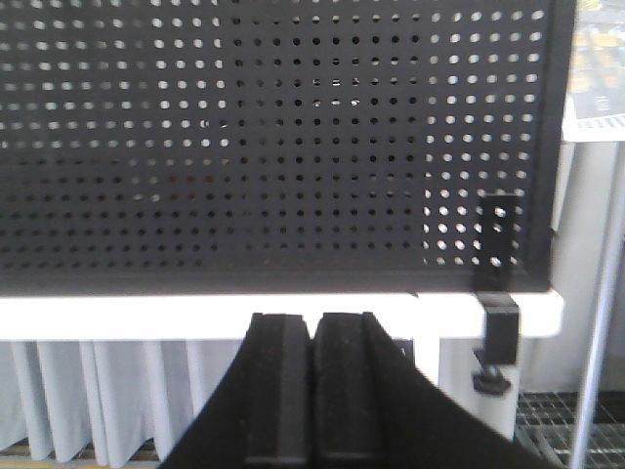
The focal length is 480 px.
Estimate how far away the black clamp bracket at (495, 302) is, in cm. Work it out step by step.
Actual span ≈ 18.1 cm
Edges: (495, 395), (497, 195)
Span in the image = √((497 − 495)² + (395 − 195)²) = 200 px
Distance = focal length × actual span / span in the image = 480 × 18.1 / 200 = 43.4 cm
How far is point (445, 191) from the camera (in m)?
0.43
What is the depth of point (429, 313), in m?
0.43
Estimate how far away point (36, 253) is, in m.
0.45
